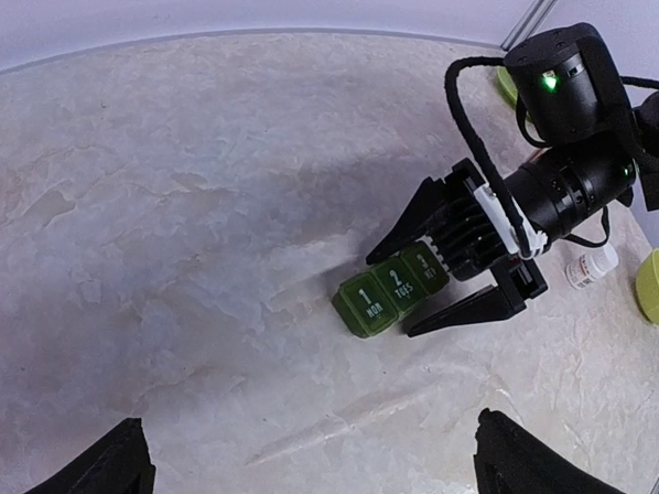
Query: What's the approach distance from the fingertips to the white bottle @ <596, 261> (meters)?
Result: The white bottle @ <596, 261> is 0.227 m ahead.
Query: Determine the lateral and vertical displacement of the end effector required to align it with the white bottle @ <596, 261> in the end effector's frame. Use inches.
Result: Go 11.9 in right and 2.8 in down.
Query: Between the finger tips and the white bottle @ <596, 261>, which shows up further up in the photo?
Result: In the photo, the white bottle @ <596, 261> appears further up.
